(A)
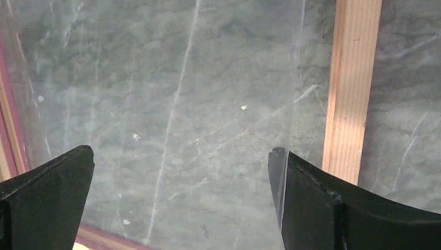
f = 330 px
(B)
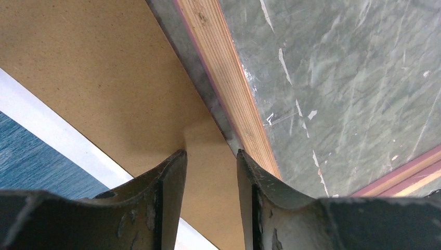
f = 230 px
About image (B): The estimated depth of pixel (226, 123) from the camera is 0.15 m.
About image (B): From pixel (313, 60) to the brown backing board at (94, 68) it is 0.13 m.
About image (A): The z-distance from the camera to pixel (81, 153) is 0.13 m.
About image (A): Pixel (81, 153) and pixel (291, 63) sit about 0.13 m from each other.
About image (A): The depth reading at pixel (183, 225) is 0.28 m.
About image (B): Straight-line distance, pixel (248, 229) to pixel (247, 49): 0.10 m.
